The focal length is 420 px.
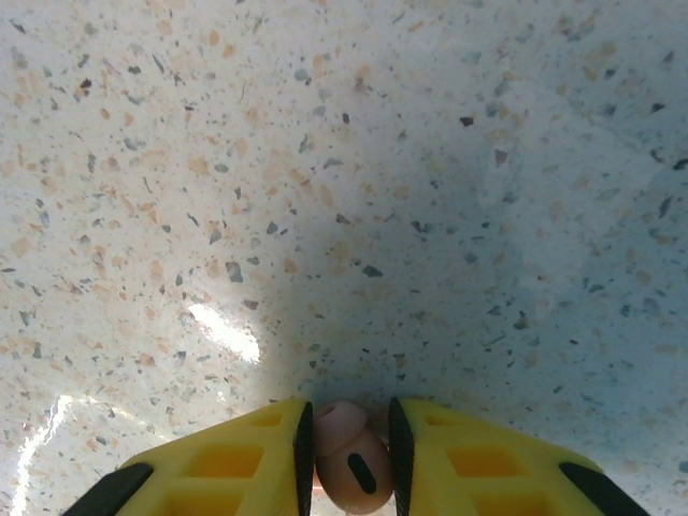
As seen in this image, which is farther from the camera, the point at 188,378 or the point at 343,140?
the point at 188,378

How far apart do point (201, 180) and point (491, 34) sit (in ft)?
0.188

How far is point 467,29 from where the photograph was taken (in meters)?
0.068

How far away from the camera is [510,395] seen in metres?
0.087

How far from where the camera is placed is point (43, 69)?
0.079 metres

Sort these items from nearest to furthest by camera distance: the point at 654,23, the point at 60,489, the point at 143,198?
the point at 654,23, the point at 143,198, the point at 60,489

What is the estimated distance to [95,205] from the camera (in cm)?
8.6

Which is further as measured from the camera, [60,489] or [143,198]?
[60,489]

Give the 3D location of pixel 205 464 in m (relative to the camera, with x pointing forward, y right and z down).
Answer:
(0.068, -0.023, 0.033)

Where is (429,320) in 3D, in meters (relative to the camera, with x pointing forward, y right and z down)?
(0.084, 0.017, 0.012)

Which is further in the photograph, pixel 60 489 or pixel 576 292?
pixel 60 489

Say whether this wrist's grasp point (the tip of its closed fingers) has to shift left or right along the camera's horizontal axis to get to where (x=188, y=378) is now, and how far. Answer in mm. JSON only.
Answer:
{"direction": "left", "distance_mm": 38}

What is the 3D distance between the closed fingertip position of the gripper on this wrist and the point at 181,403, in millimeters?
41

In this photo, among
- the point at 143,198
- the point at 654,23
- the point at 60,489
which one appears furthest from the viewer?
the point at 60,489

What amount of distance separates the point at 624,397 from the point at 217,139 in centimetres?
9.4

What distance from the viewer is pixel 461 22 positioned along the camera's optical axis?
0.221ft

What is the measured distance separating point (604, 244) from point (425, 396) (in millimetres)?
46

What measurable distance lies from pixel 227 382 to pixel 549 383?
0.069 m

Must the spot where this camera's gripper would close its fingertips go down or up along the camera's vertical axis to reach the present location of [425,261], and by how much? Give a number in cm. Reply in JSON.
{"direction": "up", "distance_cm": 3.5}

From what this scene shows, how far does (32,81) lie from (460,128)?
81 mm

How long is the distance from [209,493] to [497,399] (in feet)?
0.194

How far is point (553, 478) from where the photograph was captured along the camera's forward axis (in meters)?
0.057

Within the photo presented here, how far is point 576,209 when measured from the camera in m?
0.074

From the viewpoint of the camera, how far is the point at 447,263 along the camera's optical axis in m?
0.080

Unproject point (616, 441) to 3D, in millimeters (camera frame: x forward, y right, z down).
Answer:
(87, 57, 37)

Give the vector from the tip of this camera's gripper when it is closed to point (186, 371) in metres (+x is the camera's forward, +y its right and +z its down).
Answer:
(0.003, -0.038, -0.010)

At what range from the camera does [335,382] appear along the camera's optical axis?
0.092 m
